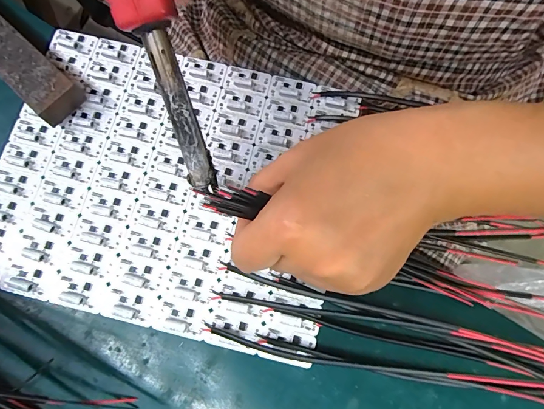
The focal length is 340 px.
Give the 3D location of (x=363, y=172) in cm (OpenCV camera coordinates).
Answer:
(4.1, -1.4, 15.7)

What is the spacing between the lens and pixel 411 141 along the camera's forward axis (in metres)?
0.159

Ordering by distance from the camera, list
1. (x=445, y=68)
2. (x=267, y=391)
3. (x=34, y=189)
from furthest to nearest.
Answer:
(x=445, y=68)
(x=34, y=189)
(x=267, y=391)

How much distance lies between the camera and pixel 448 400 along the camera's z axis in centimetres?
21.8

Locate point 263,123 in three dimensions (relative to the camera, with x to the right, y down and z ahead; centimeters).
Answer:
(-0.7, -6.1, 25.6)

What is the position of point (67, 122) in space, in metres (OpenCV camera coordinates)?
(-0.151, -0.060, 0.246)

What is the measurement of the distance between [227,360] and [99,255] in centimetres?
11.0

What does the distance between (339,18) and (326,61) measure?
4.8 cm

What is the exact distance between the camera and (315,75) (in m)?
0.278

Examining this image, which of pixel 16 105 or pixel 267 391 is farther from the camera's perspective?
pixel 16 105

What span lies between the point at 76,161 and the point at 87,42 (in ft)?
0.326

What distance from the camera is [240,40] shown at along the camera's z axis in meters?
0.298

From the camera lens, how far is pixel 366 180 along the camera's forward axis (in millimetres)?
156

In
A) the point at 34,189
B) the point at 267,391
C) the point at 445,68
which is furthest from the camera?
the point at 445,68

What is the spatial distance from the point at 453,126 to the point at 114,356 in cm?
23.1

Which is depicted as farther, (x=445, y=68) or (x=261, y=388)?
(x=445, y=68)

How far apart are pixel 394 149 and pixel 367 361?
140mm

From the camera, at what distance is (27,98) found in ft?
0.730

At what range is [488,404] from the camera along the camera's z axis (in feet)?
0.717

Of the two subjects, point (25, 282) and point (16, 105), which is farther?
point (16, 105)

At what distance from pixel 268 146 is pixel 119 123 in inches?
4.39

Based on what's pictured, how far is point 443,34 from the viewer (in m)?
0.211

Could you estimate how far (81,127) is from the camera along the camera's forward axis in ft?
0.809
